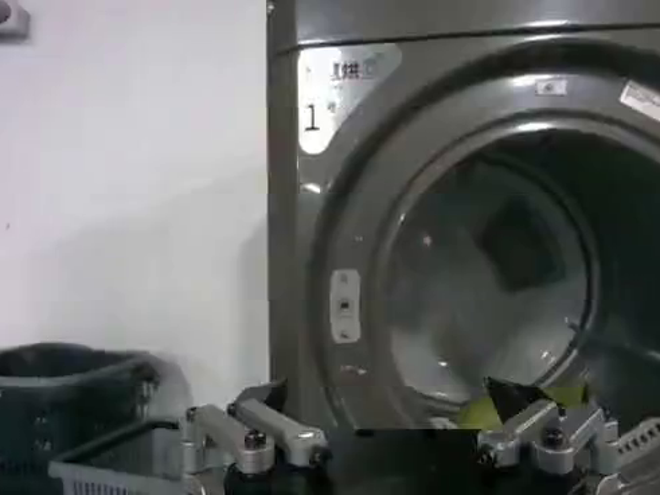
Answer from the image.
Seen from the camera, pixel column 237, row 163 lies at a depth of 8.9 cm.
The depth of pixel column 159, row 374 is 8.8 cm.
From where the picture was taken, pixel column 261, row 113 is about 8.9 cm away.
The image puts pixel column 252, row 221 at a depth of 8.8 cm.
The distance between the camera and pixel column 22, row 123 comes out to 9.7 cm.
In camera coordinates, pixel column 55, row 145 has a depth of 9.6 cm.
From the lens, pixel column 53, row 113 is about 9.6 cm away.
